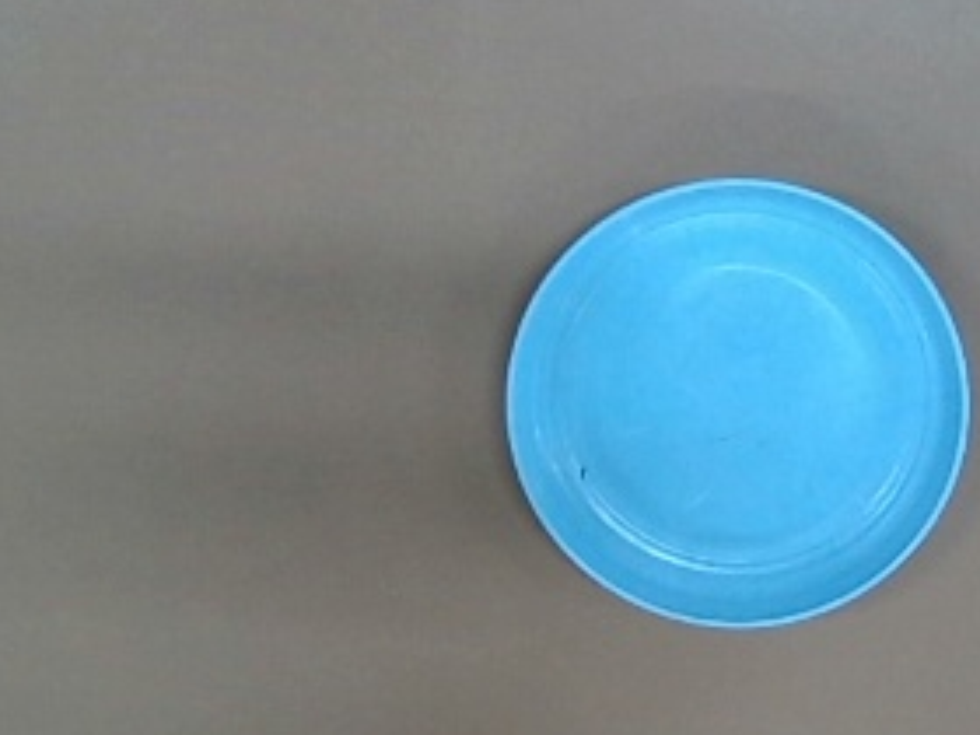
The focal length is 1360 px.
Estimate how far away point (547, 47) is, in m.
0.579
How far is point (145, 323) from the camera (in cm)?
61.1
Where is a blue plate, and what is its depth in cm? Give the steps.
Position in the image: (740, 372)
Edge pixels: (509, 402), (967, 402)
Apparent span = 967 − 509 = 458 px
Physical span ≈ 19.6 cm
Depth = focal length × physical span ÷ apparent span = 1360 × 19.6 ÷ 458 = 58.2 cm
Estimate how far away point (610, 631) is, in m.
0.627
